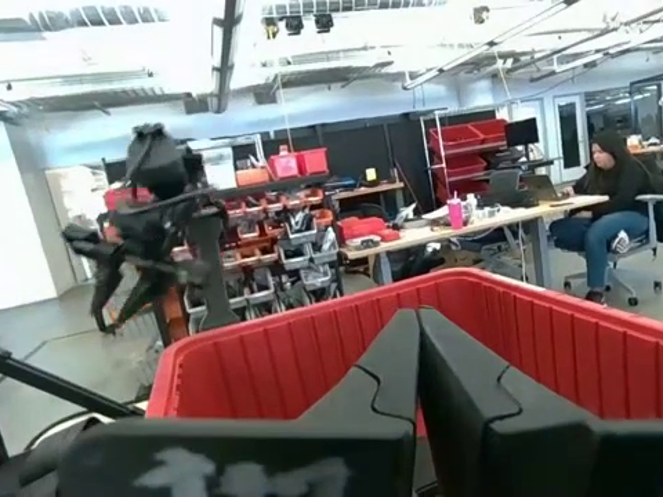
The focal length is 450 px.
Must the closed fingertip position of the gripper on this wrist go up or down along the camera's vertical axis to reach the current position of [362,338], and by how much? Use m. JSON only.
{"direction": "down", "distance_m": 0.109}

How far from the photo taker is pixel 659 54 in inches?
210.31

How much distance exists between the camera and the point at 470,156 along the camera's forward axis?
5.016 metres

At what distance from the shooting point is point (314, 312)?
2.003ft

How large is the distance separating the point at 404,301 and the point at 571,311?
0.805ft

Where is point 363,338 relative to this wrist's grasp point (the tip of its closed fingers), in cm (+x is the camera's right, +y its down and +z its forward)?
(2.7, 10.9, 52.1)

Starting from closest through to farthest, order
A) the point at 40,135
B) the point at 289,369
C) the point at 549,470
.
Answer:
1. the point at 549,470
2. the point at 289,369
3. the point at 40,135

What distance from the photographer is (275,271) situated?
2456 mm

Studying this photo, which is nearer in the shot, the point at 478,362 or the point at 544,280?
the point at 478,362

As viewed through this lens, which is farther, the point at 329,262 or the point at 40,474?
the point at 329,262

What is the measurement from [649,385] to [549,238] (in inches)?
123.69

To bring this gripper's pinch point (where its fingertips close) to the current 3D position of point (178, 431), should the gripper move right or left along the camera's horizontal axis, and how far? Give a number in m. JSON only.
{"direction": "left", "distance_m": 0.032}

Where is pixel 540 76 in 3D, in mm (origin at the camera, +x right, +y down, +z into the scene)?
(2664, -2189, 5439)

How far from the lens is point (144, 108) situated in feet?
17.984

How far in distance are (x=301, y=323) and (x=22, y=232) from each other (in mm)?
5977

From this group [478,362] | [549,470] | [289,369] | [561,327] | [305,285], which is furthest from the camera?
[305,285]

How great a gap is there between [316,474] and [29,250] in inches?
254.15

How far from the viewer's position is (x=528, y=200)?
304.7 cm

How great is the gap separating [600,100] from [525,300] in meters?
6.169

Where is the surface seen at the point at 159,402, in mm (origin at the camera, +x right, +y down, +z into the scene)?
(-157, 142, 423)

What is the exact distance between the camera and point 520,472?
0.154 feet

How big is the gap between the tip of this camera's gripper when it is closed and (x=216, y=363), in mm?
520

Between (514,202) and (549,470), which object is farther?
(514,202)

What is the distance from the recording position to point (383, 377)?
0.223 ft

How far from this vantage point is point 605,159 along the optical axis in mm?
3004

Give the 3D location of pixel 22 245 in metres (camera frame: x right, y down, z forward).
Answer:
(-3.555, -0.038, 5.454)

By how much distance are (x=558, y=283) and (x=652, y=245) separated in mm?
682
